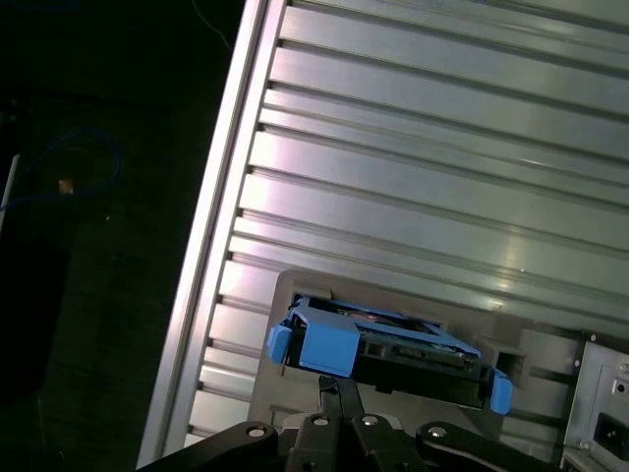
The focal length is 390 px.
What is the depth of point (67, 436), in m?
1.160
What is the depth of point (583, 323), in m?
0.343
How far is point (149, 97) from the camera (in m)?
1.188
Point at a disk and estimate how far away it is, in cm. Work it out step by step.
Pixel: (393, 348)
Opposite edges: (271, 327), (508, 377)
Size in the image = sqrt((508 - 271)^2 + (377 - 327)^2) = 242 px
True size: about 11.7 cm
Distance = focal length * true size / size in the image = 390 * 11.7 / 242 = 18.9 cm
